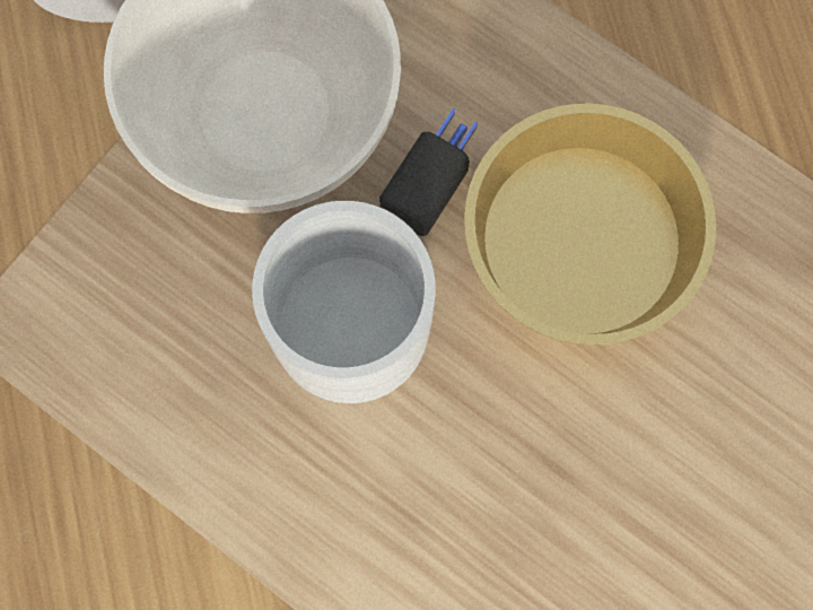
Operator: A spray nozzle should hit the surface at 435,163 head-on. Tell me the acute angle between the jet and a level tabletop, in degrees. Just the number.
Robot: 90
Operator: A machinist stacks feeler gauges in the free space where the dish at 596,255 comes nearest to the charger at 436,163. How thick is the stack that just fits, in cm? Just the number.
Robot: 0.9
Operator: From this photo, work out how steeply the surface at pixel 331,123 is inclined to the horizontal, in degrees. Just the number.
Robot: 37
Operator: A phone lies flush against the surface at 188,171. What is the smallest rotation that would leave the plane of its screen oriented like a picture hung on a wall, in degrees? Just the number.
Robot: 39
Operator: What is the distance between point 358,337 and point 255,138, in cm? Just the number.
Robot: 11.4
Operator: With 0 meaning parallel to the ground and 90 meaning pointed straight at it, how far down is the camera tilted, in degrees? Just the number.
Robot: 77
